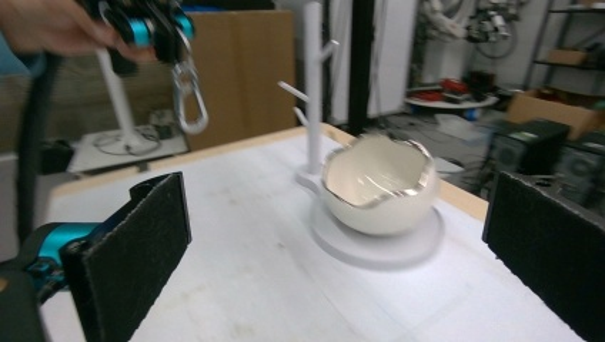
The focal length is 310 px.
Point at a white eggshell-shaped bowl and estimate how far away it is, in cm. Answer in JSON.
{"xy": [378, 175], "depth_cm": 41.3}
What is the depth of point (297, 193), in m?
0.486
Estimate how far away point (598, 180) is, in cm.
129.9
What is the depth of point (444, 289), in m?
0.313
